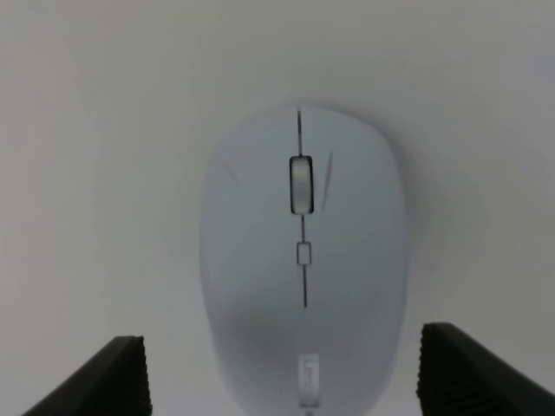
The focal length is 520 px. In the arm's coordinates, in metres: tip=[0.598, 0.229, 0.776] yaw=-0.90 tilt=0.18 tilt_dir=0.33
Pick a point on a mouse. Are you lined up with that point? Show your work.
Mouse: at (303, 260)
Spot straight below the gripper: (291, 309)
Error right in the image: about 0.004 m
Error up in the image: about 0.013 m
Image right, in the arm's axes = (cos(yaw), sin(yaw)) = (cos(-0.90), sin(-0.90)) = (0.622, -0.783)
Image up, in the arm's axes = (-sin(yaw), cos(yaw)) = (0.783, 0.622)
Move = error right * image right + error up * image up = 0.004 * (0.622, -0.783) + 0.013 * (0.783, 0.622) = (0.013, 0.005) m
New position = tip + move = (0.598, 0.229) + (0.013, 0.005) = (0.611, 0.234) m
Distance to move = sqrt(0.013^2 + 0.005^2) = 0.014 m
Lined up (within 0.02 m)? 0.014 < 0.02, so yes
